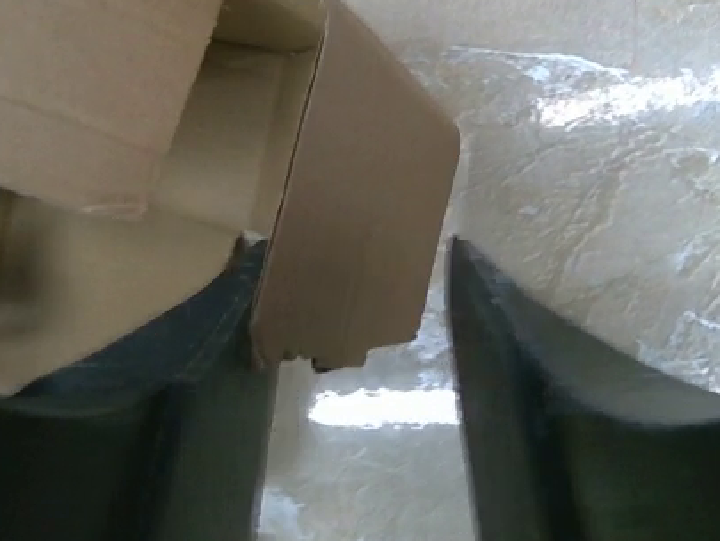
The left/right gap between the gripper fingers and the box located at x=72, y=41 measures 2.1 inches left.
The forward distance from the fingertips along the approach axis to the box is 0.8 inches.
